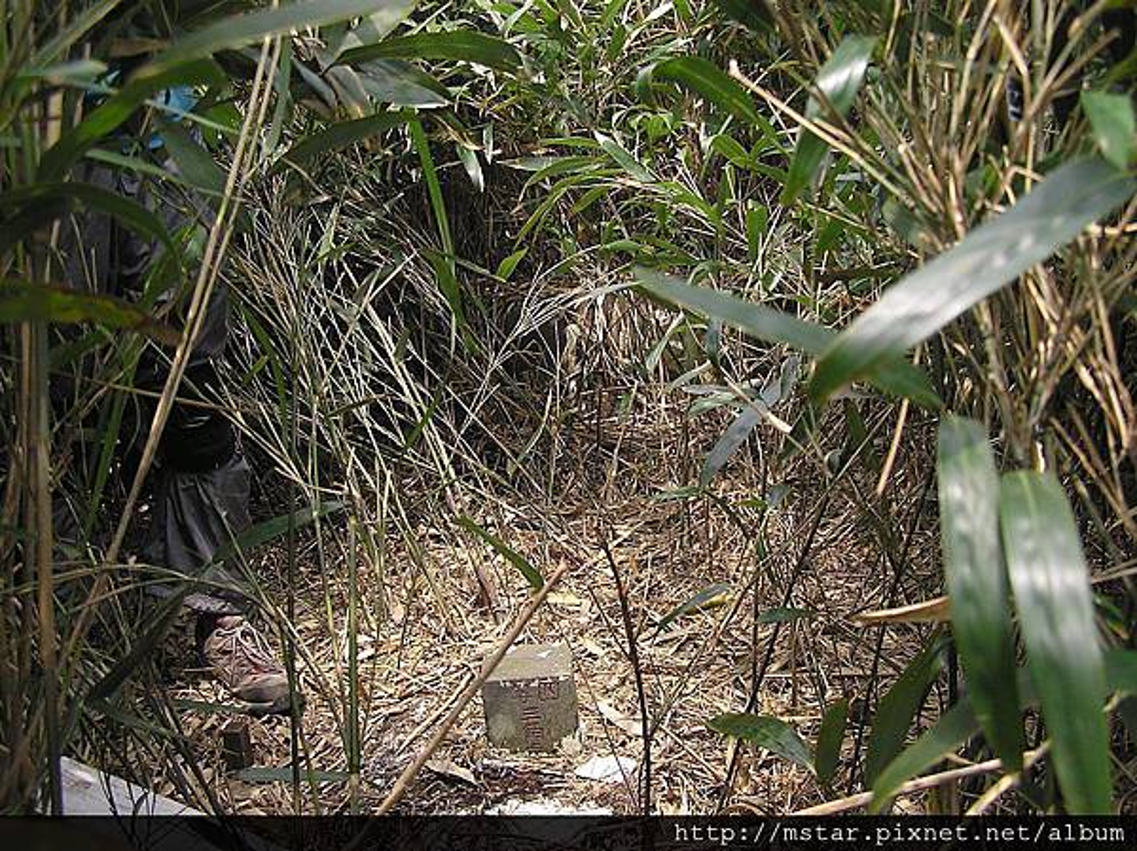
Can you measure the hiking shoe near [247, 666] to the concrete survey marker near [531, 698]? 0.56 m
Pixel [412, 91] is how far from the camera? 2.11 m
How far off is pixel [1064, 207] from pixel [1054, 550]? 0.28 m
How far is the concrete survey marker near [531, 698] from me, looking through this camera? 2.87 m
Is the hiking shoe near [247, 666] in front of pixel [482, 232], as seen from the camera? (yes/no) yes
